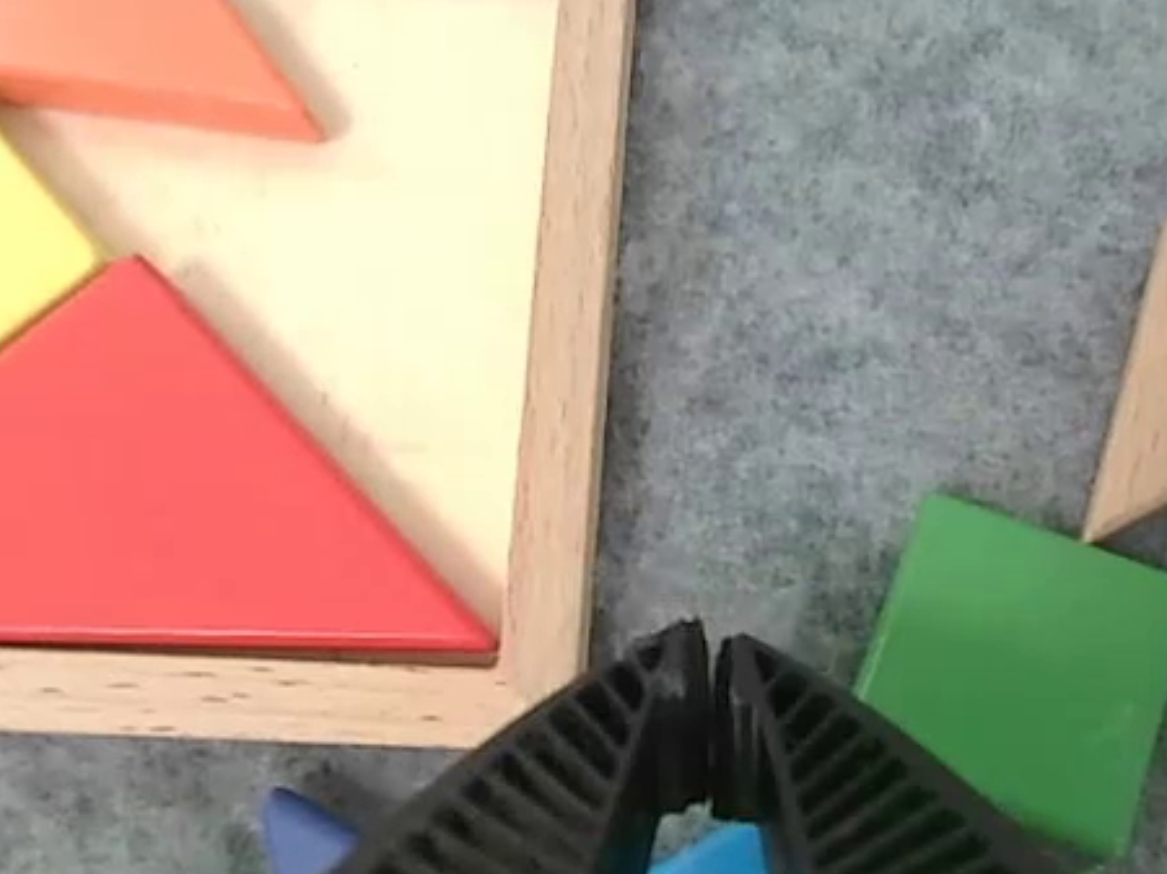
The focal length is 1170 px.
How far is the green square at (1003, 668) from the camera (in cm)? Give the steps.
Physical size ≈ 3.5 cm
Endpoints: (880, 625), (1158, 724)
Apparent size = √((1158 − 880)² + (724 − 625)²) = 295 px
Depth = focal length × physical size / apparent size = 1170 × 3.5 / 295 = 13.9 cm
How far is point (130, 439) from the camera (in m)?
0.147
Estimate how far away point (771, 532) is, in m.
0.160
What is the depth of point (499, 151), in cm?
16.7
